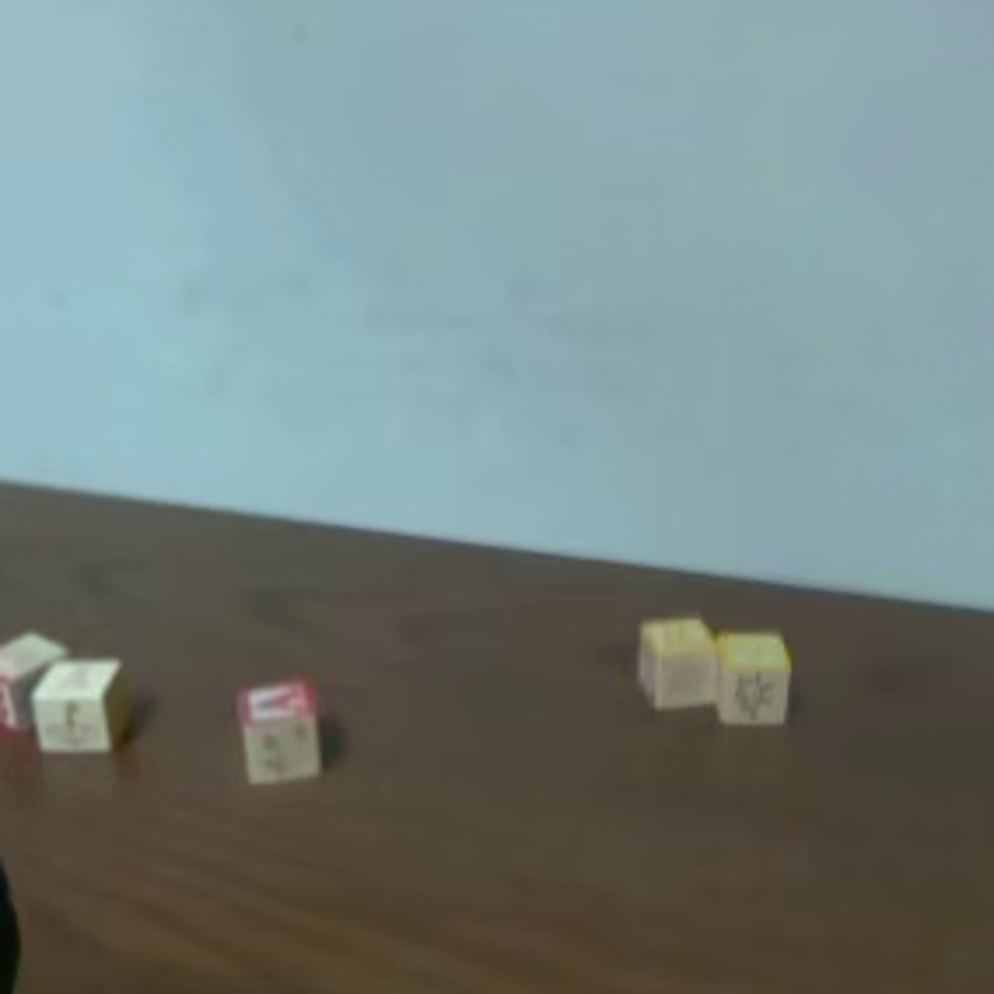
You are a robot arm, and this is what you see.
1. Is the whitish block at (82, 705)'s width bigger than 2.3 centimetres? Write 1 for yes and 0 for no.
1
2. Please give distance of the whitish block at (82, 705) from the small whitish printed cube at (12, 670).
about 4.5 centimetres
3. How far does the camera sit from the small whitish printed cube at (12, 670)?
about 49.5 centimetres
4. Please report the distance between the lens and the whitish block at (82, 705).
about 47.6 centimetres
